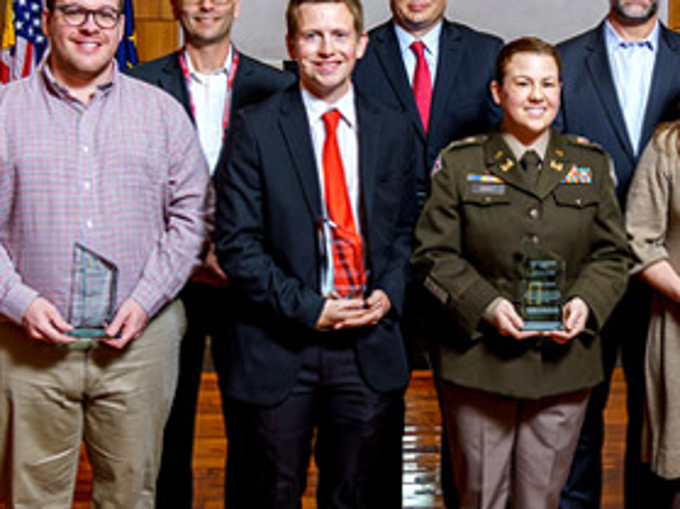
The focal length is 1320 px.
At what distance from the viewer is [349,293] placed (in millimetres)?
2869

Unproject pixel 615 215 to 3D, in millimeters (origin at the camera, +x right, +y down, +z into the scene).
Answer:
(617, -88, 2930)

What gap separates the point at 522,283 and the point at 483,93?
83 cm

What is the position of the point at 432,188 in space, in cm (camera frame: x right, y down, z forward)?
(20, -15, 291)

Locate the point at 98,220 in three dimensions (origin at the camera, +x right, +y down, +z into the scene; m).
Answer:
(-0.50, -0.07, 2.81)

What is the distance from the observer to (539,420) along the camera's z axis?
115 inches

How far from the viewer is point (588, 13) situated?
628 centimetres

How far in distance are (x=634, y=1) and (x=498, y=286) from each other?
3.07 feet

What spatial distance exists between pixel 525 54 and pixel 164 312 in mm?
974

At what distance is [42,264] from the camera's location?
279cm

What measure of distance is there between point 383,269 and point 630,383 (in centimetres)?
85

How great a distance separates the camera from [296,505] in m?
3.00

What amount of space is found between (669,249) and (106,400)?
1.30m

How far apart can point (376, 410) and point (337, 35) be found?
83 centimetres

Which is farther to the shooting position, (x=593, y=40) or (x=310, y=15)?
(x=593, y=40)

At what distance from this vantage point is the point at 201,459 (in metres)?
4.69

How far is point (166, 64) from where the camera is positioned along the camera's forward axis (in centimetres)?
343

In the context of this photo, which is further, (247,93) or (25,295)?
(247,93)

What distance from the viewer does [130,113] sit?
2.87m

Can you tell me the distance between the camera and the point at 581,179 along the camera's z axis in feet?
9.51
